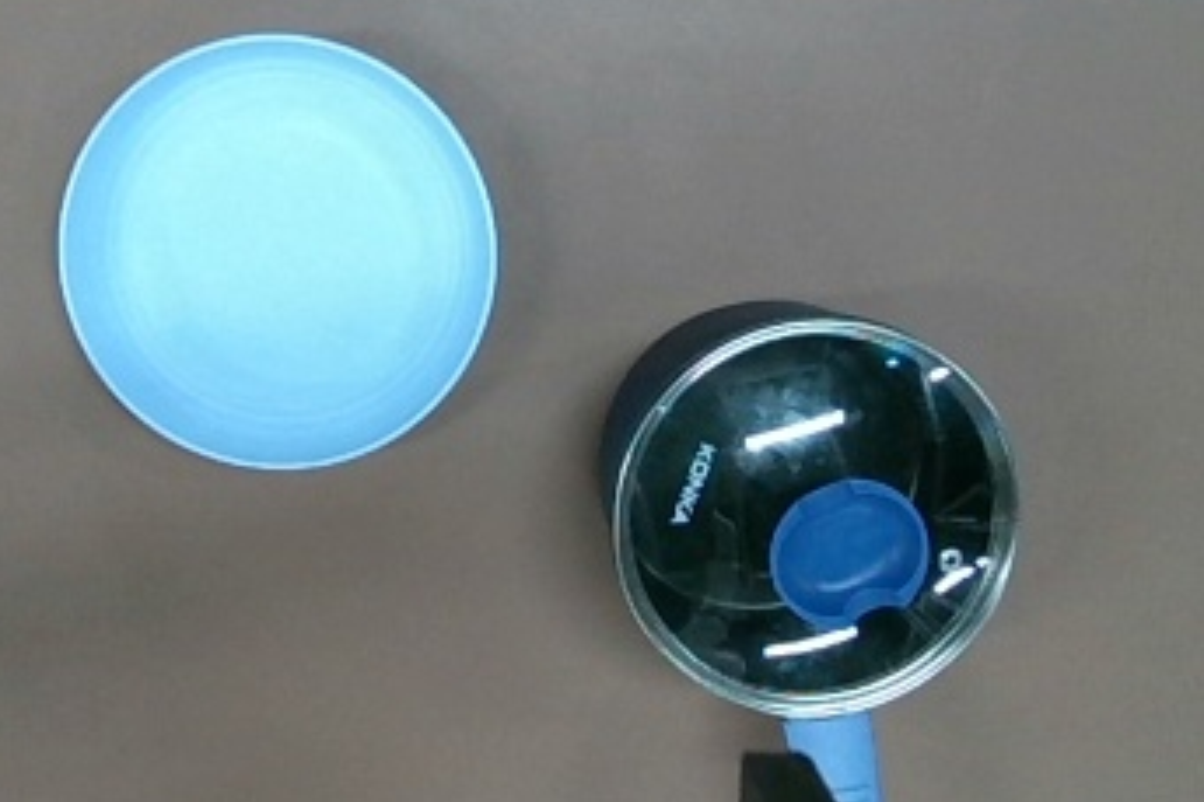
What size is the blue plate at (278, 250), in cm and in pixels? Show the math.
Actual span ≈ 20.1 cm
Edge pixels: (57, 252), (498, 252)
Span in the image = 498 − 57 = 441 px
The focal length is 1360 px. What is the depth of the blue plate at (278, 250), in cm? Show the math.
Depth = focal length × actual span ÷ span in the image = 1360 × 20.1 ÷ 441 = 62.0 cm
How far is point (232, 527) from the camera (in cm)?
65.5
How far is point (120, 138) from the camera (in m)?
0.616
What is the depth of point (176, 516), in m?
0.654
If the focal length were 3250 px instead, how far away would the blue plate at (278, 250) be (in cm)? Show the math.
Depth = focal length × actual span ÷ span in the image = 3250 × 20.1 ÷ 441 = 148.1 cm
